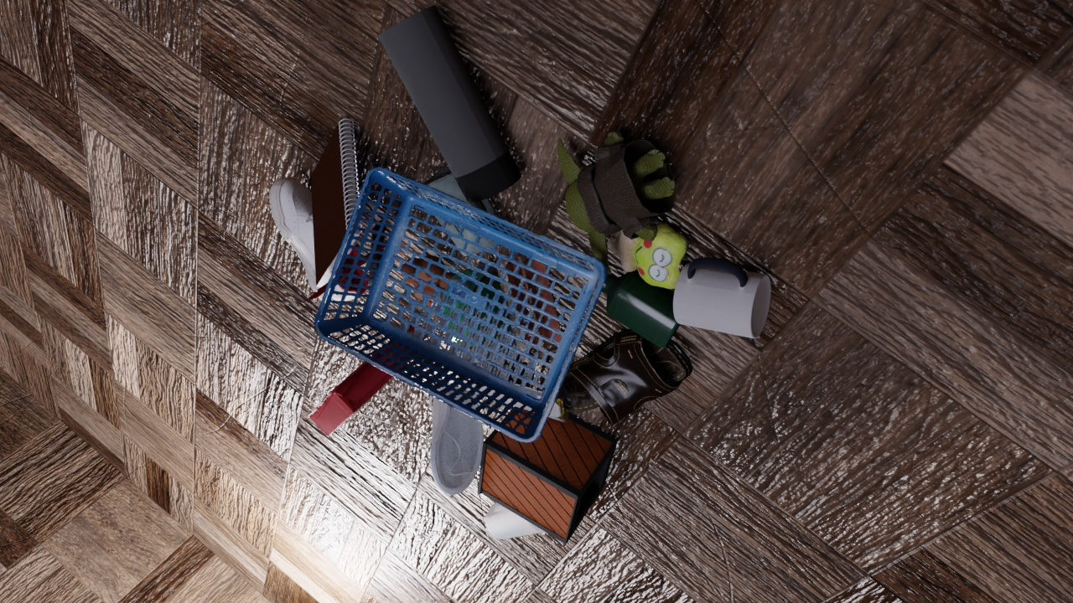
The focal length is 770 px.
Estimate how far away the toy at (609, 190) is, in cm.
93.8
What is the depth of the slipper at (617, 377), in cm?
112.8
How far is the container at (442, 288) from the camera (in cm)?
104.6
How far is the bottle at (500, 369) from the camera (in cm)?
126.7
